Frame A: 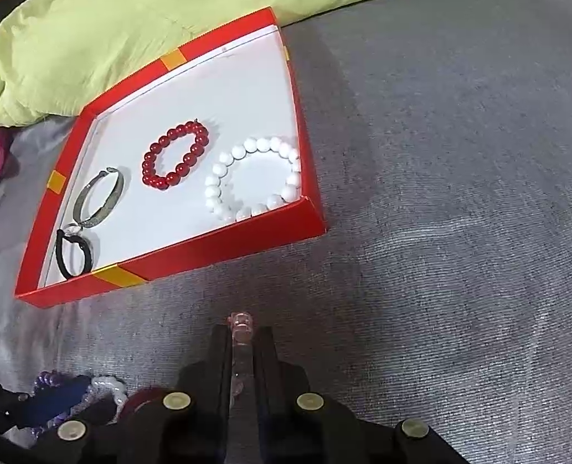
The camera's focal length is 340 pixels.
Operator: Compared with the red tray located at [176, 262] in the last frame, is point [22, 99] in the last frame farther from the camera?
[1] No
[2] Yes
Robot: 2
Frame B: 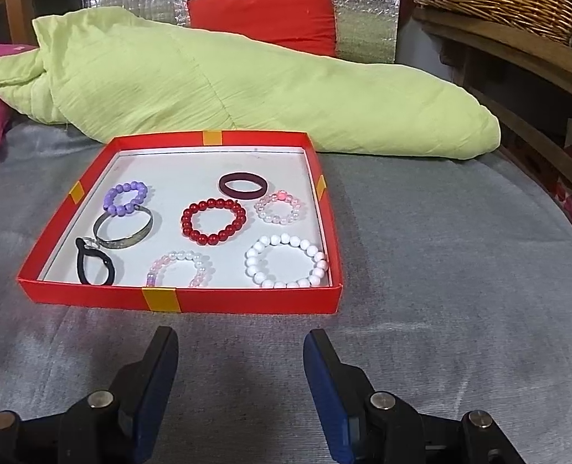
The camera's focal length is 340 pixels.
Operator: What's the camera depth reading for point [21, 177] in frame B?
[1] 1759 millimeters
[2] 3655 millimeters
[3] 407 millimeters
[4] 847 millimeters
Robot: 3
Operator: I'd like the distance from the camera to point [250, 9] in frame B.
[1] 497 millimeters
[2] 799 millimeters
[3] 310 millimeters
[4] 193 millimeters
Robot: 2
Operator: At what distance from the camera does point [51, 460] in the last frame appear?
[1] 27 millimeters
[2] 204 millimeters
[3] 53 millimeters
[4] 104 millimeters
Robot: 3
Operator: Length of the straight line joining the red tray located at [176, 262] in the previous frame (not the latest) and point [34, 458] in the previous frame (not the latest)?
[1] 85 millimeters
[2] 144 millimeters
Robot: 2
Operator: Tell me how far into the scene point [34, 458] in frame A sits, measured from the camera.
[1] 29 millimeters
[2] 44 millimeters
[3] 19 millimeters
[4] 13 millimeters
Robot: 2
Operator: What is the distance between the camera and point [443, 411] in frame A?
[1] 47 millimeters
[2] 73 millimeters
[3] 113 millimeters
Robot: 3
